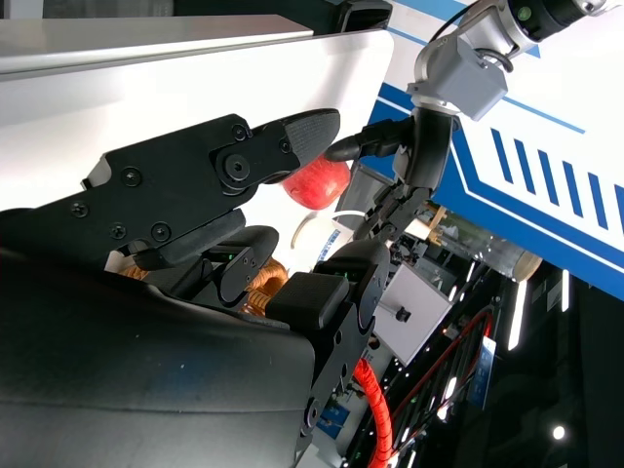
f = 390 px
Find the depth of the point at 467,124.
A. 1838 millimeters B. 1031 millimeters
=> B
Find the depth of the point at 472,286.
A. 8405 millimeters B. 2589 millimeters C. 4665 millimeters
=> C
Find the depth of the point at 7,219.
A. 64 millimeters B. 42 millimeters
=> A
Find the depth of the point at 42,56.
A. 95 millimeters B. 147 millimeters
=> B
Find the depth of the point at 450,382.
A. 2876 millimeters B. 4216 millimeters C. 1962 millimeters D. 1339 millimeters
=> B
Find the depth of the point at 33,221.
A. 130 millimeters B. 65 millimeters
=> B
